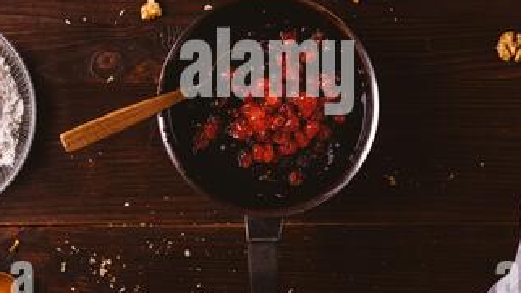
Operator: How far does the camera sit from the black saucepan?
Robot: roughly 83.6 cm
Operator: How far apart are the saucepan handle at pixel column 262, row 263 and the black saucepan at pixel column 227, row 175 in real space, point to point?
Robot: roughly 7.1 cm
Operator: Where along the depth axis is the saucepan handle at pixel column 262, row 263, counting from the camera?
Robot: roughly 81.5 cm
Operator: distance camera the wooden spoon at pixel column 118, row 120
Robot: roughly 79.9 cm
